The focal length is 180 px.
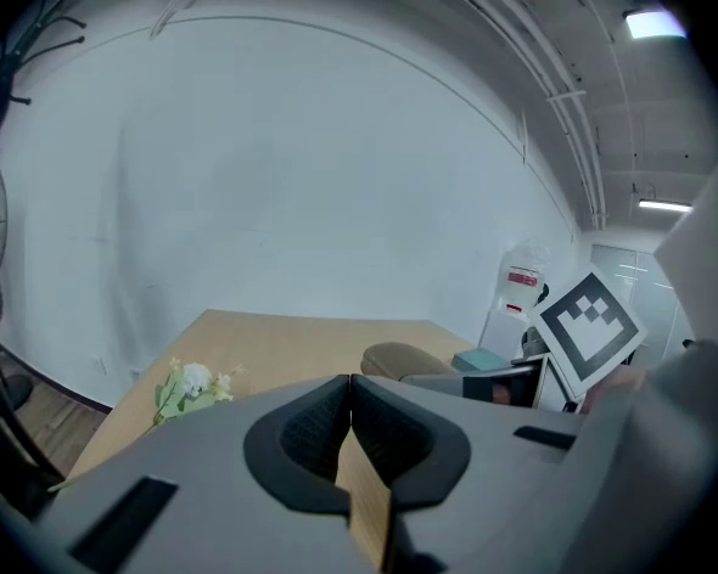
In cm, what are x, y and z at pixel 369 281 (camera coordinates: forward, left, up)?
(80.0, -4.5, 2.4)

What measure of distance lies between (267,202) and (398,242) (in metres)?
0.568

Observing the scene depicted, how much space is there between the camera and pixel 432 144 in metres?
0.779

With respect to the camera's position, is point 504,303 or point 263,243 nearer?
point 263,243

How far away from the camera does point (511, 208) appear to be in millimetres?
1138

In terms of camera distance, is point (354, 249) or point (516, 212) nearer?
point (354, 249)

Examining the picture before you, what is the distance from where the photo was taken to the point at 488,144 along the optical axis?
936 mm

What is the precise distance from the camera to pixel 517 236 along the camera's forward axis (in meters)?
1.235

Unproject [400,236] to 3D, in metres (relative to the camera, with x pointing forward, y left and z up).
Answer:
(0.814, -0.191, 0.229)

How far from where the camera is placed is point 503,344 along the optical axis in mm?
1111

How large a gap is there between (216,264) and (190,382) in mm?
542

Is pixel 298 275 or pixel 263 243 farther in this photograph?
pixel 298 275

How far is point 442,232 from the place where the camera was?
90.3cm

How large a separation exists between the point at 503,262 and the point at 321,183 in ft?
4.429

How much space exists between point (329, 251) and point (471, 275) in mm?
898

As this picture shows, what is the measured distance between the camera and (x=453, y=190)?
2.892ft

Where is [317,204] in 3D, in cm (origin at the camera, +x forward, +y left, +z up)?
(65.5, 15.8, 31.3)

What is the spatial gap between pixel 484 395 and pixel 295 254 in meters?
0.680

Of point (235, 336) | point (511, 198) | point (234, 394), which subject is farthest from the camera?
point (511, 198)

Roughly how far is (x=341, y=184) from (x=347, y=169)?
0.227 ft

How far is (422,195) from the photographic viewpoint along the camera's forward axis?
2.673 ft

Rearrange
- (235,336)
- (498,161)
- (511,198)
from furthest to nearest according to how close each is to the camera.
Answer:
1. (511,198)
2. (498,161)
3. (235,336)

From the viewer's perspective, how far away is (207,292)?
1.871ft
